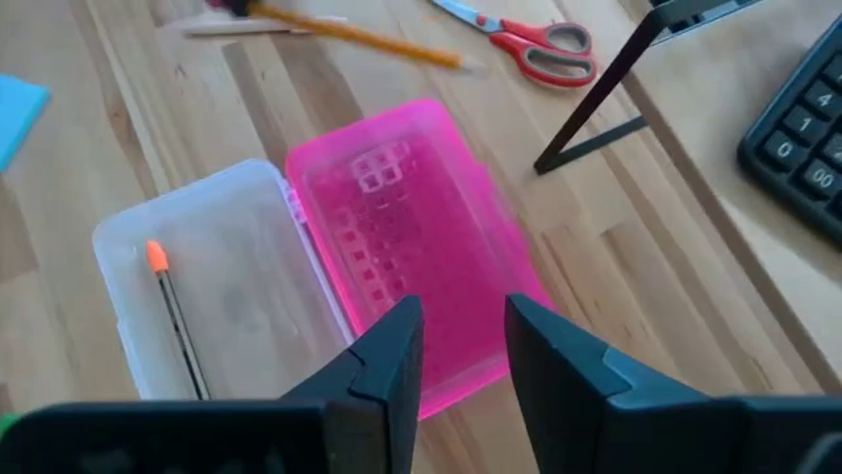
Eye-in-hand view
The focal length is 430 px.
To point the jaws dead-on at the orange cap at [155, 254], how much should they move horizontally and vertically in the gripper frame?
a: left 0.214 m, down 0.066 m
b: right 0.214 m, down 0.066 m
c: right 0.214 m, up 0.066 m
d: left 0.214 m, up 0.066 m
a
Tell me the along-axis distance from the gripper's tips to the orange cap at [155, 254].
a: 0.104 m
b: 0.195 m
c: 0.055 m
b
